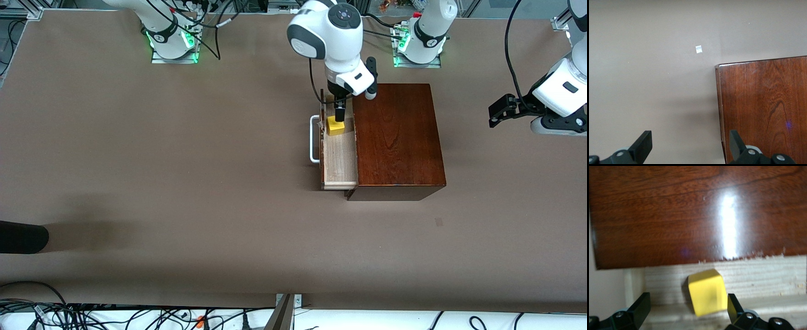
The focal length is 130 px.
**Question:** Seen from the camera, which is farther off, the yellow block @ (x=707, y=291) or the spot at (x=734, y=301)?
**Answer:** The yellow block @ (x=707, y=291).

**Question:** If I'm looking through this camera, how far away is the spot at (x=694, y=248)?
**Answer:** About 140 millimetres.

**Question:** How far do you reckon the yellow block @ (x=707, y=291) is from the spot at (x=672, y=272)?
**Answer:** About 77 millimetres.

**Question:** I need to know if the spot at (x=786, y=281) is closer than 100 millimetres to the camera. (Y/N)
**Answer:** N.

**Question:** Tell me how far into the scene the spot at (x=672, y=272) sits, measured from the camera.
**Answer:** About 227 millimetres.

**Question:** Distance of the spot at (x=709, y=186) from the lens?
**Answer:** About 140 millimetres.

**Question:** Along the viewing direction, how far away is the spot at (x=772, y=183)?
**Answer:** About 144 millimetres.

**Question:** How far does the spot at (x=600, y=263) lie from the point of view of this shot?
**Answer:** About 135 millimetres.

